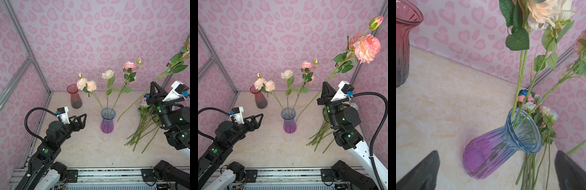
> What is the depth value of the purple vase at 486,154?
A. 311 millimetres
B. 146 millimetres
A. 311 millimetres
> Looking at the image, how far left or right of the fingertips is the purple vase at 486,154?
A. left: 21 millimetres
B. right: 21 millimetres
A. left: 21 millimetres
